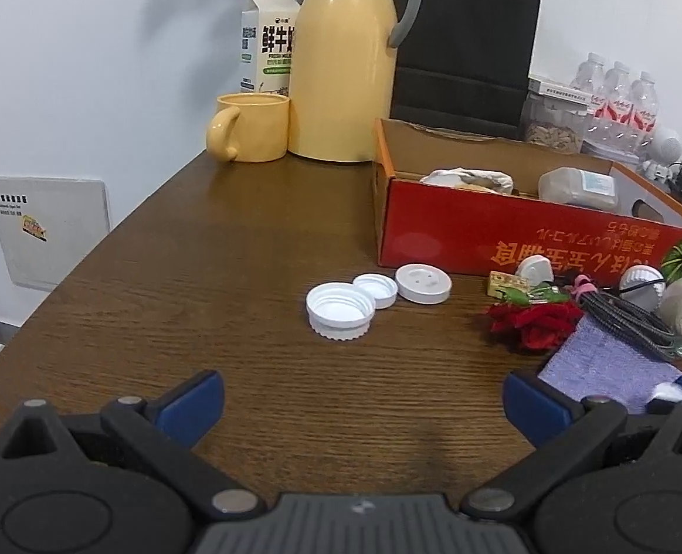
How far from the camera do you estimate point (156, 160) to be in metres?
0.844

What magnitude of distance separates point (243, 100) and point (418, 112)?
0.907 ft

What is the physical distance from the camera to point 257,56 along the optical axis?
22.10 inches

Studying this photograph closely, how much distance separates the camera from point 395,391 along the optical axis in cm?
22.8

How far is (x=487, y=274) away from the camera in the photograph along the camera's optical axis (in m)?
0.334

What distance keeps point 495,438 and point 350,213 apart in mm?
269

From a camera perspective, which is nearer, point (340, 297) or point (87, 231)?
point (340, 297)

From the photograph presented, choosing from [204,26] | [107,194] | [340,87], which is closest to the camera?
[340,87]

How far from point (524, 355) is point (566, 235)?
0.115m

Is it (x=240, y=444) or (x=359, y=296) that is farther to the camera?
(x=359, y=296)

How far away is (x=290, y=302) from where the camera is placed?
0.291 m

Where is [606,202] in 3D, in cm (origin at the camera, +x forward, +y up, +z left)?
(44.8, 8.8, -31.4)

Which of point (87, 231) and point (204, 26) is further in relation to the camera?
point (87, 231)

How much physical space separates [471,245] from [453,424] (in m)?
0.154

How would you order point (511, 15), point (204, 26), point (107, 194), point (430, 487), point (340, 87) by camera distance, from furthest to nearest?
point (107, 194)
point (204, 26)
point (511, 15)
point (340, 87)
point (430, 487)

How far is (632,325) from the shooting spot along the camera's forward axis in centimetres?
24.2

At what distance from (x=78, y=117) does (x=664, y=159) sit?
1.249m

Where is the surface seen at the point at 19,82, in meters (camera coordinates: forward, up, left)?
(0.753, 0.449, 0.772)

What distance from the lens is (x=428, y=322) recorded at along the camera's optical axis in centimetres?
28.2

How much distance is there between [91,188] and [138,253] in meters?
0.711

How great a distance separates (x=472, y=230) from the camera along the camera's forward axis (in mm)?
313

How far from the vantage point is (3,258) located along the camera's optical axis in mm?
1005

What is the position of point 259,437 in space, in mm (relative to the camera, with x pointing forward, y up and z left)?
(195, -76, 39)
